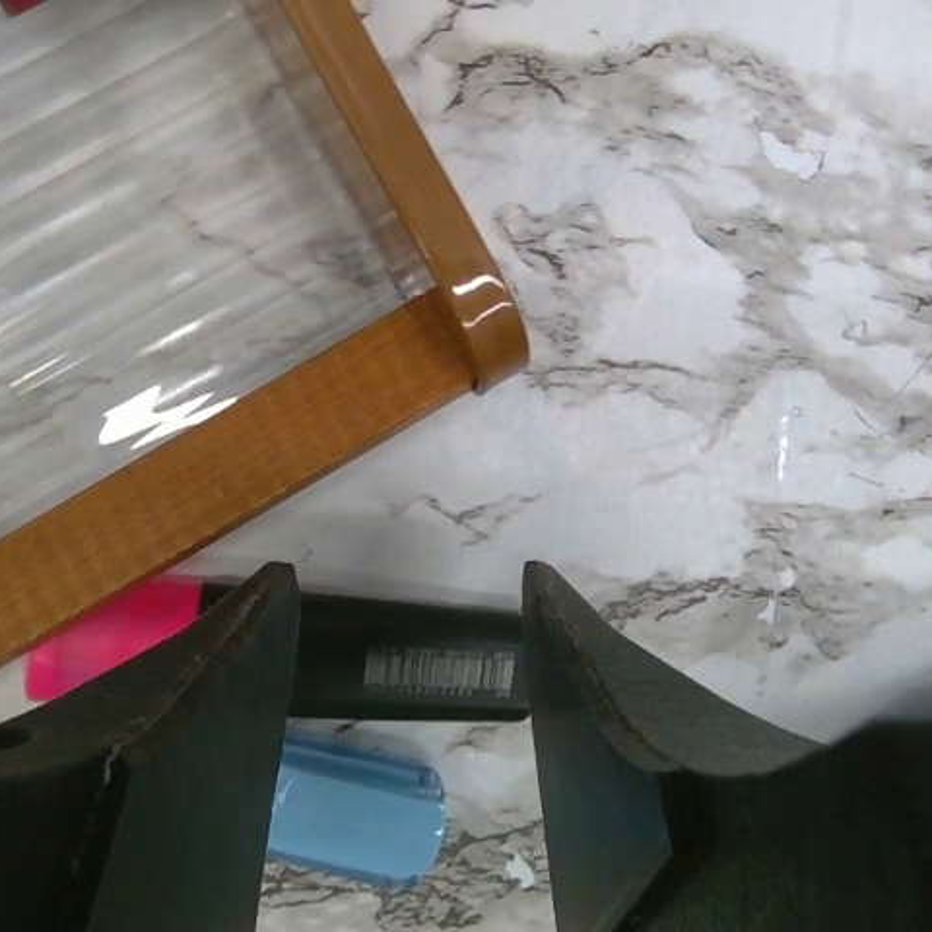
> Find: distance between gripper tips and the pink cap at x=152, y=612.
About 2.3 inches
